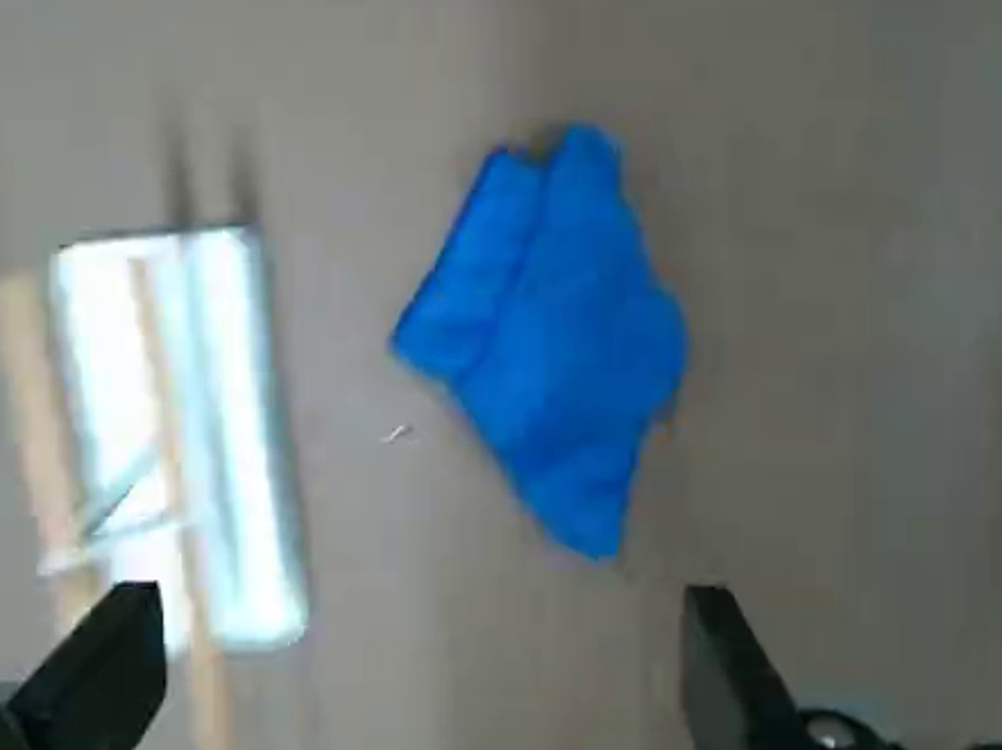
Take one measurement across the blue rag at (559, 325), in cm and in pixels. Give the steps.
Actual span ≈ 14.8 cm
Edges: (437, 260), (675, 387)
Span in pixels = √((675 - 437)² + (387 - 260)²) = 270 px
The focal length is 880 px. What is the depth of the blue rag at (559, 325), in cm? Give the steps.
Depth = focal length × actual span / span in pixels = 880 × 14.8 / 270 = 48.2 cm
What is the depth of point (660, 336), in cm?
47.8
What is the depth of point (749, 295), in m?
0.481
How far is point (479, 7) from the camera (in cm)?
45.2
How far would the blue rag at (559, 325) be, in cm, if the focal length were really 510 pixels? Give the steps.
Depth = focal length × actual span / span in pixels = 510 × 14.8 / 270 = 28.0 cm
